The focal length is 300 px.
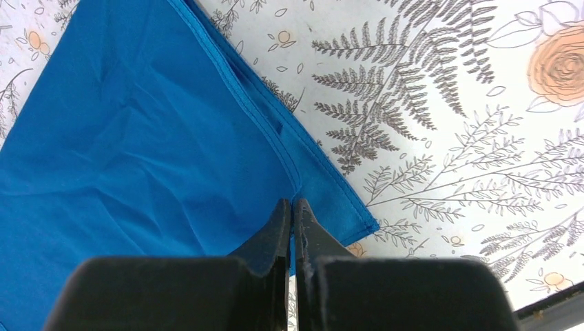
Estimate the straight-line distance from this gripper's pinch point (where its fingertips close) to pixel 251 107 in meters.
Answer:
0.08

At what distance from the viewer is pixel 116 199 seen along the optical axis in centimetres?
25.2

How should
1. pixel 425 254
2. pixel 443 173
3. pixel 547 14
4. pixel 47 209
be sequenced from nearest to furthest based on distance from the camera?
pixel 547 14 → pixel 443 173 → pixel 425 254 → pixel 47 209

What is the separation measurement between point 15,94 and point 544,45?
1.285ft

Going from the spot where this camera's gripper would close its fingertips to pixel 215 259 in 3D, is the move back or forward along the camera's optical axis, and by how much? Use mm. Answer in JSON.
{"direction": "back", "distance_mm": 115}

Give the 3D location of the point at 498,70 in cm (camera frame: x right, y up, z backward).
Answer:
(11.4, 5.5, -16.6)

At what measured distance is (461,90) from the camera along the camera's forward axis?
0.569 feet

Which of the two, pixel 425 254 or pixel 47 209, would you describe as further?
pixel 47 209

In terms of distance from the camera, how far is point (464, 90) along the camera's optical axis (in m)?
0.17

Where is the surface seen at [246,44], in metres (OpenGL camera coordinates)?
(-0.032, 0.082, -0.195)

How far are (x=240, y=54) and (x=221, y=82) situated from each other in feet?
0.07

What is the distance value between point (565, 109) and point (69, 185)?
0.37 m

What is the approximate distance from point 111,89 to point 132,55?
3.5cm

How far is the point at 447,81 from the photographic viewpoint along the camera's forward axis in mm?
174

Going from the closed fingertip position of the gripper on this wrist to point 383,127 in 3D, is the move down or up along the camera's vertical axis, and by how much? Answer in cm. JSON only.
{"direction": "up", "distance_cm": 4.5}

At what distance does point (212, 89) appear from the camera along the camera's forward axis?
202 mm

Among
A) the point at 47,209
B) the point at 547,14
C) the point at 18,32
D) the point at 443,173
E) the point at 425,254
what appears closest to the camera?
the point at 547,14

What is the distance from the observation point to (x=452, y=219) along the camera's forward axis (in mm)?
202

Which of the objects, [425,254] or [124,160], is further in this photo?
[124,160]

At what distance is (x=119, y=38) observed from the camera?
20.7 cm

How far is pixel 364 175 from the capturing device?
20.6 cm

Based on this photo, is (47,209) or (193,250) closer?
(193,250)

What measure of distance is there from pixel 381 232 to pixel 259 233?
14.4 centimetres

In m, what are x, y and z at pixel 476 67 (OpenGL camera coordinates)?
(0.103, 0.058, -0.168)

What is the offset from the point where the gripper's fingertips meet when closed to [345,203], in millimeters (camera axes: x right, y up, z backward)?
(37, -7, -65)

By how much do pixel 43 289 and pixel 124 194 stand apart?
20.2cm

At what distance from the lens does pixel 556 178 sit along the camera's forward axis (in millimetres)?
177
